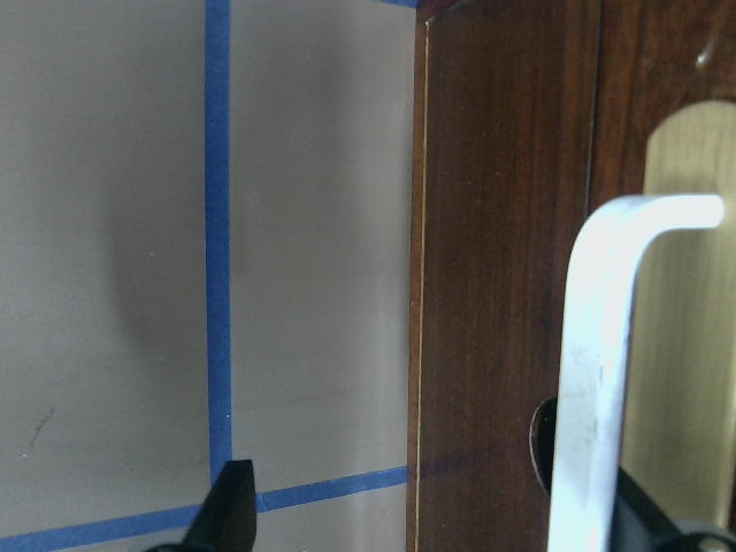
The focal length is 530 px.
i need the depth for pixel (x=243, y=444)

Its depth is about 24.9 centimetres.

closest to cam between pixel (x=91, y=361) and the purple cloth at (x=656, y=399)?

No purple cloth in view, so I can't say.

Give the depth of pixel (x=242, y=477) relative to the camera.

Pixel (x=242, y=477) sits about 13.5 centimetres away.

What depth does the camera see the silver bar handle at (x=592, y=368) at?

About 11.5 centimetres.

